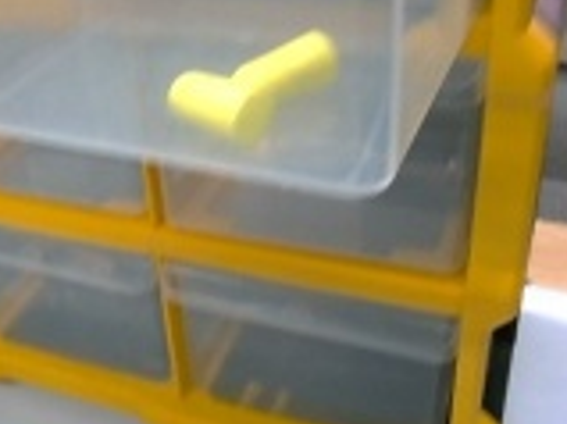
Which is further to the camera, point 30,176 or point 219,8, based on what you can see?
point 30,176

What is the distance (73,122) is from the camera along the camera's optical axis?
16.9 centimetres

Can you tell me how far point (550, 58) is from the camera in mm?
214

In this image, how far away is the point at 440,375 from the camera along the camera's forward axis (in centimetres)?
29.7

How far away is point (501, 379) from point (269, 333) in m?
0.090

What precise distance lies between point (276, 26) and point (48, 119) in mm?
59

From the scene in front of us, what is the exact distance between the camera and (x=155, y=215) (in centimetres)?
29.9

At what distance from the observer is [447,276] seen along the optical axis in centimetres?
26.8

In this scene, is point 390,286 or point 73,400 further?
point 73,400

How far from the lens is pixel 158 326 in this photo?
343 mm

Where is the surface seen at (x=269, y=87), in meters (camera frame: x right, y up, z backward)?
(-0.003, 0.025, -0.153)

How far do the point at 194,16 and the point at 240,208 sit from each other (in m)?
0.142

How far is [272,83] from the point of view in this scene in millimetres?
153

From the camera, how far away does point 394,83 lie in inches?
5.75

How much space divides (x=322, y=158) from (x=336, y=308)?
14.0 cm

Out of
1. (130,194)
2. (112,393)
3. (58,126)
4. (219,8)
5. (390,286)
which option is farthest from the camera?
(112,393)

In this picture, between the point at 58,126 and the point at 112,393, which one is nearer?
the point at 58,126

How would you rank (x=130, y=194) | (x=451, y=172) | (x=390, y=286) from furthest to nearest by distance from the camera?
(x=130, y=194) > (x=390, y=286) > (x=451, y=172)

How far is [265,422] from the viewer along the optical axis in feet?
1.125

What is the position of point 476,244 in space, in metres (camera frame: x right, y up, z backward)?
(0.060, -0.010, -0.254)

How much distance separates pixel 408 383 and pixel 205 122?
0.181m

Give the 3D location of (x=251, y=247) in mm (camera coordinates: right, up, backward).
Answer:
(-13, -13, -290)

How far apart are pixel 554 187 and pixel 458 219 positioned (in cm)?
148.8
